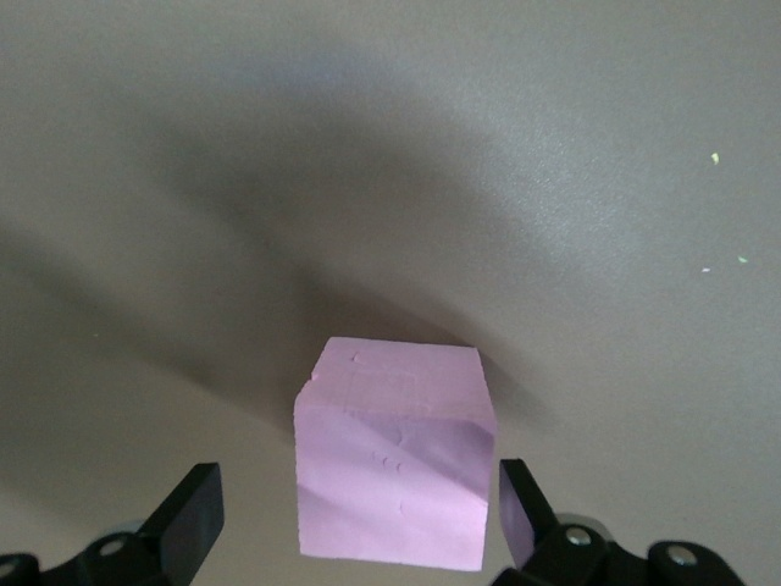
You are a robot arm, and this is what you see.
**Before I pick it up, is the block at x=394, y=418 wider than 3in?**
No.

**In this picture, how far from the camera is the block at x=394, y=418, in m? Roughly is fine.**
Roughly 0.14m.

